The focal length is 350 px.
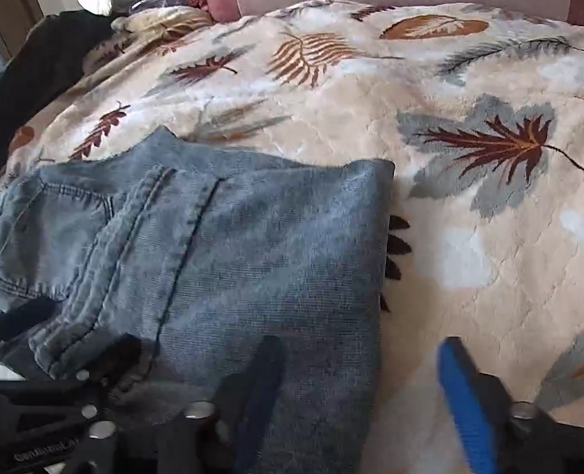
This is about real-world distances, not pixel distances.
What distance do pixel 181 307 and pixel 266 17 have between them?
51.9 cm

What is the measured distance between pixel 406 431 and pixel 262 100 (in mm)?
312

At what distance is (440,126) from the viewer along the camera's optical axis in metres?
0.250

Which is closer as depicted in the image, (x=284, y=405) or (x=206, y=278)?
(x=284, y=405)

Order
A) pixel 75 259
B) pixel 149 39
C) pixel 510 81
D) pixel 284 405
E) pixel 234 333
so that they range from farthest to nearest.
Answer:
pixel 149 39 > pixel 510 81 > pixel 75 259 > pixel 234 333 > pixel 284 405

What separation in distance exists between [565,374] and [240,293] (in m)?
0.169

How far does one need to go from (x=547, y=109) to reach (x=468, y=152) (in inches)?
4.33

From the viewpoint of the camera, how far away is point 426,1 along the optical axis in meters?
0.470

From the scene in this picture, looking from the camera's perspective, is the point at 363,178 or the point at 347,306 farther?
the point at 363,178

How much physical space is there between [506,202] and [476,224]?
0.030m

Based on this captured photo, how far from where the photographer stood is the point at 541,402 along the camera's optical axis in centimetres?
11.6

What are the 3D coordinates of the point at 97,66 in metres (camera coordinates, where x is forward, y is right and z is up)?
(0.588, -0.426, 0.353)

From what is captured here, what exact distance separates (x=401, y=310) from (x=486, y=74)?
0.874ft

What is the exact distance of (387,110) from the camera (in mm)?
260

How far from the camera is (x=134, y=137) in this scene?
1.171ft

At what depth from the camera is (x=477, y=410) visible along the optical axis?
7.1 centimetres

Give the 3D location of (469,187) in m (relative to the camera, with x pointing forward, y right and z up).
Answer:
(0.206, 0.115, 0.034)

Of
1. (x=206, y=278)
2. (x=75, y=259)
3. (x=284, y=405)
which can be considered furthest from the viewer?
(x=75, y=259)

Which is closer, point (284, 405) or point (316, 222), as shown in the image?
point (284, 405)

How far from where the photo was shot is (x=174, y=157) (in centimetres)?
27.1

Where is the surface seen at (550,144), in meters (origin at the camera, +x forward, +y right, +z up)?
(0.211, 0.198, 0.077)

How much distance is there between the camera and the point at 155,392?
0.152 m

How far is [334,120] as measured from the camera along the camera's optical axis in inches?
10.73
